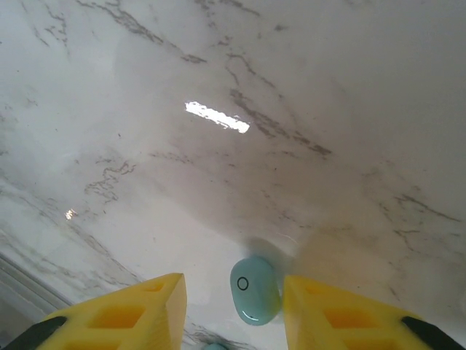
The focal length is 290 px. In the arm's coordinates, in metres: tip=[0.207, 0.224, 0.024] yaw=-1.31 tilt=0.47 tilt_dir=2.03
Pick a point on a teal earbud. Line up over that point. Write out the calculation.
Teal earbud: pixel (255, 290)
Spot straight below the gripper: (242, 274)
Error right in the image ≈ 0.005 m
Error up in the image ≈ -0.003 m
Image right, in the arm's axes = (cos(yaw), sin(yaw)) = (cos(-1.31), sin(-1.31)) = (0.258, -0.966)
Image up, in the arm's axes = (-sin(yaw), cos(yaw)) = (0.966, 0.258)
Move = error right × image right + error up × image up = 0.005 × (0.258, -0.966) + (-0.003) × (0.966, 0.258) = (-0.002, -0.006) m
New position = tip + move = (0.207, 0.224) + (-0.002, -0.006) = (0.205, 0.218) m
Length of the move = √((-0.002)² + (-0.006)²) = 0.006 m
Lined up to begin with (within 0.02 m)? 0.006 < 0.02, so yes
